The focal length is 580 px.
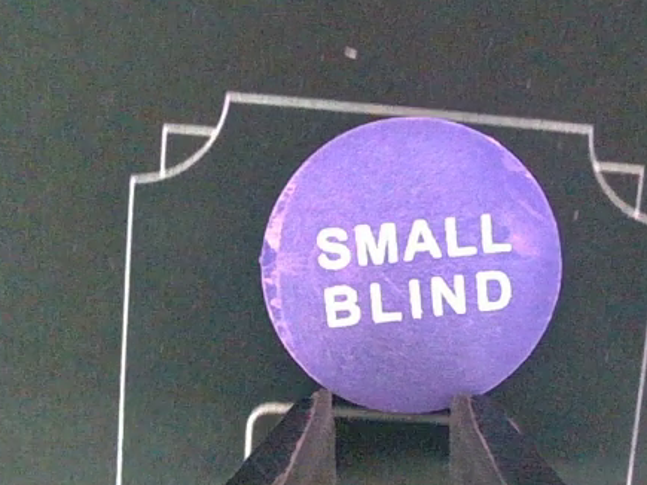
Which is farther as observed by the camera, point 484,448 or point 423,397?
point 423,397

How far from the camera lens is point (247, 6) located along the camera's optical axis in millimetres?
91

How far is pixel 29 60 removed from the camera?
0.306ft

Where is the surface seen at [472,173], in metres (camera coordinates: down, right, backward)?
(-0.010, 0.022, -0.086)

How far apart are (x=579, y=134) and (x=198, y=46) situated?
62mm

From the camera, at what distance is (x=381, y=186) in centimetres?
8.6

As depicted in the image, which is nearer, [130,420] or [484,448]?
[484,448]

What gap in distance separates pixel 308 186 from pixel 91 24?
0.140ft

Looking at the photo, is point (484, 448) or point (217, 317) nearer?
point (484, 448)

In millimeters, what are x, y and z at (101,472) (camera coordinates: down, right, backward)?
(38, -37, -102)

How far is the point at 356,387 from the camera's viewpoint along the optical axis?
0.090 metres

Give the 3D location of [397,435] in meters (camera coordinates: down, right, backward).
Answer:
(0.032, 0.012, -0.097)

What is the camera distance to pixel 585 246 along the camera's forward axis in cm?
9.3

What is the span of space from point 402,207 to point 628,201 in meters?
0.039

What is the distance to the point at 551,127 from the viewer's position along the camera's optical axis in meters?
0.091

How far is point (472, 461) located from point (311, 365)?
2.8cm

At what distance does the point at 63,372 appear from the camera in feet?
0.327

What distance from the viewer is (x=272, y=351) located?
0.097m

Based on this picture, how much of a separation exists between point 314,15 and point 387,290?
4.4cm

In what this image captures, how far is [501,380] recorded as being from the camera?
0.090 meters
